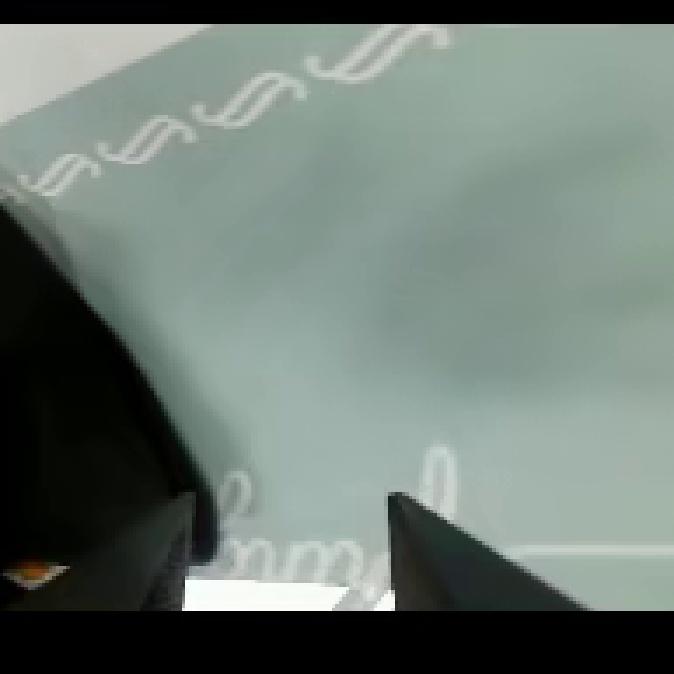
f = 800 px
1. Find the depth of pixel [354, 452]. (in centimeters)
Estimated at 21.9 centimeters.
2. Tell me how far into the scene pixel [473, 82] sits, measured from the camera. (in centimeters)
It's 17.5 centimeters away.
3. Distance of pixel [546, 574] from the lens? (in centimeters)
That's 20.4 centimeters.
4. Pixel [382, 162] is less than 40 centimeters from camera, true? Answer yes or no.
yes
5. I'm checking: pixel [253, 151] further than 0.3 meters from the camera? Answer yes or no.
no
